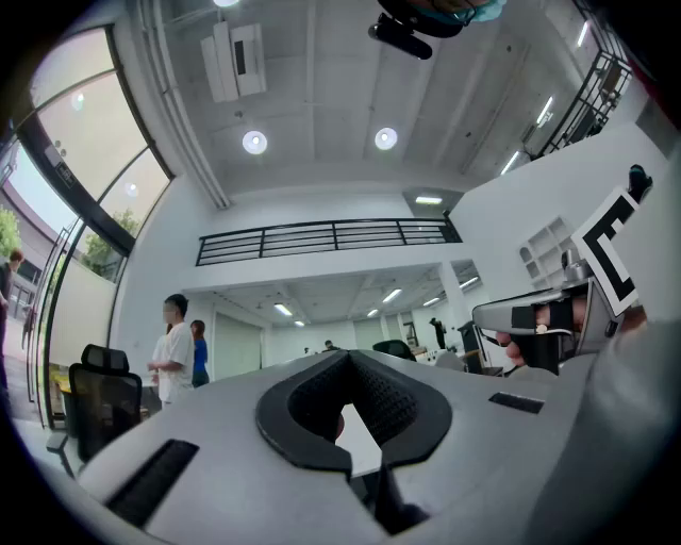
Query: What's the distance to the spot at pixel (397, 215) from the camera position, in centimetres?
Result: Around 370.0 centimetres
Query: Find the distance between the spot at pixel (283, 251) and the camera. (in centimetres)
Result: Around 298.4 centimetres
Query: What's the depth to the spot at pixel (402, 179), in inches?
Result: Around 158.7 inches
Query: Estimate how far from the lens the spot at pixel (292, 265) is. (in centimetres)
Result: Around 260.5 centimetres
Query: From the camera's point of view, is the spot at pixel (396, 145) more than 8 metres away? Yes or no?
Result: No
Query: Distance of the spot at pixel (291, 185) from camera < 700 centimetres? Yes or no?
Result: Yes
